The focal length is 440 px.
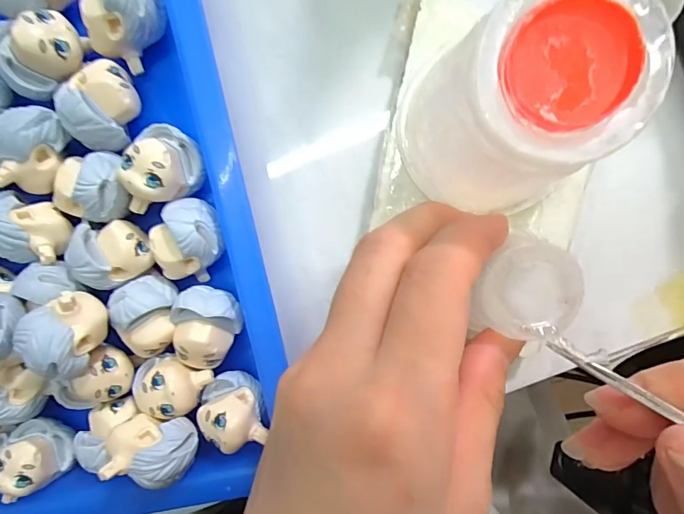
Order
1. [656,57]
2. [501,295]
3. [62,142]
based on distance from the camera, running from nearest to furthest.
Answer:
[656,57] < [501,295] < [62,142]

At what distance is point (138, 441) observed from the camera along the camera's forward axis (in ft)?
0.446

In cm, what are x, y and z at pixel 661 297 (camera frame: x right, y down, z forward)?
(11.8, 1.6, 16.4)

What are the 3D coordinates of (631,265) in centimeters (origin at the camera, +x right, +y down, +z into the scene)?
(10.7, 0.4, 16.5)

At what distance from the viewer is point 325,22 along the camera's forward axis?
16.0cm

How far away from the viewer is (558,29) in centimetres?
9.5

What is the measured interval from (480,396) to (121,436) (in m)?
0.112

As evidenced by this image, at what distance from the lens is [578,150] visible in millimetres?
96

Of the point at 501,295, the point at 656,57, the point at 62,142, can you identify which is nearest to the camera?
the point at 656,57

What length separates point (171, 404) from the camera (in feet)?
0.462

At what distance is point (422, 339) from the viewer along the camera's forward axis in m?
0.097

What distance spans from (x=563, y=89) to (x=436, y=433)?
0.077m

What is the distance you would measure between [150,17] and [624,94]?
13.6 cm

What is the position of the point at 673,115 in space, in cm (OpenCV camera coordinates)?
(11.6, -4.9, 16.0)

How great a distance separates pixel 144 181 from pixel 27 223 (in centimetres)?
4.6

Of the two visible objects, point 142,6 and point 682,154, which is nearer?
point 142,6

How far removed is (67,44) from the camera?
144 mm

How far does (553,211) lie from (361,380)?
0.100 meters

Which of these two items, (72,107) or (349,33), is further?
(349,33)

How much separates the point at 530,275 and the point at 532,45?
57 mm

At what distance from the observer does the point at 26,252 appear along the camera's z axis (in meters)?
0.148

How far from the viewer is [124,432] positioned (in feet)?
0.445
